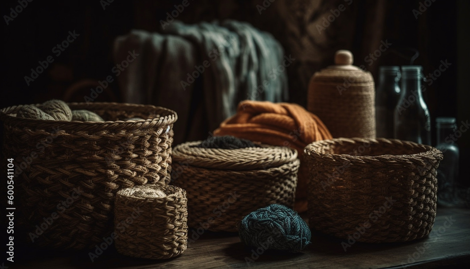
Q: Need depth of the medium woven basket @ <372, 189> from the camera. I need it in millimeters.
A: About 1197 mm.
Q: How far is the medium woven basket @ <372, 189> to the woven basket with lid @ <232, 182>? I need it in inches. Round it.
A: Estimated: 10 in.
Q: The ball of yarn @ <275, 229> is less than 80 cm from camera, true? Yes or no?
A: no
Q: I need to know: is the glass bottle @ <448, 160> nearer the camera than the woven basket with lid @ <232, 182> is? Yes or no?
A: no
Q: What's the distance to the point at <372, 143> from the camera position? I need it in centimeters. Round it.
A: Depth: 137 cm.
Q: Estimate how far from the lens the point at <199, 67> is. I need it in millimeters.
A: The camera is 1690 mm from the point at <199, 67>.
